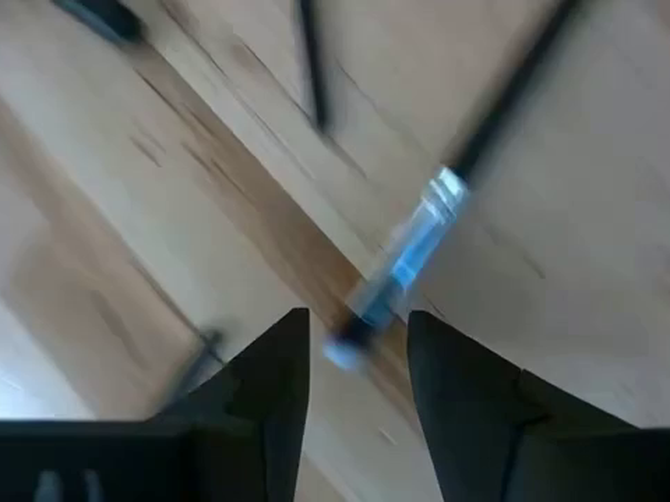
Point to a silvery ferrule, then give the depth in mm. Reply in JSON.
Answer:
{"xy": [436, 221], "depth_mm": 118}

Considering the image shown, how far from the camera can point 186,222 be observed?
0.131 m

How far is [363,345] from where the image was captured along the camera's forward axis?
122 millimetres

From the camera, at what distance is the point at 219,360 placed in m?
0.130

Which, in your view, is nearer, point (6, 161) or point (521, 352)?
point (521, 352)

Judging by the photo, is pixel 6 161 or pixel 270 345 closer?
pixel 270 345

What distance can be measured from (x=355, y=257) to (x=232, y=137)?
4.9 cm

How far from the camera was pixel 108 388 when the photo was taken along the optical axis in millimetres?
137

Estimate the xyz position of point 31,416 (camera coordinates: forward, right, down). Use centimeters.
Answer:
(14.3, -9.9, 5.4)

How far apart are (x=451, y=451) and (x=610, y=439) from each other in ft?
0.130

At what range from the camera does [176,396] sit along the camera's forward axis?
5.23 inches

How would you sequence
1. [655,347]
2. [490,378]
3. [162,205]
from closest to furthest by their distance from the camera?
1. [490,378]
2. [655,347]
3. [162,205]

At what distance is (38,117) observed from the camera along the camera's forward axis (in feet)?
0.457

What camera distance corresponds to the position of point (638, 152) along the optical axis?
0.358ft

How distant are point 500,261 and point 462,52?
0.178 feet

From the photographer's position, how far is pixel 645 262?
10.9 centimetres

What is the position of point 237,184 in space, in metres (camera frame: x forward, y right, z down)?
(0.128, -0.028, -0.019)

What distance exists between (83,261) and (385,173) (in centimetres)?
9.6
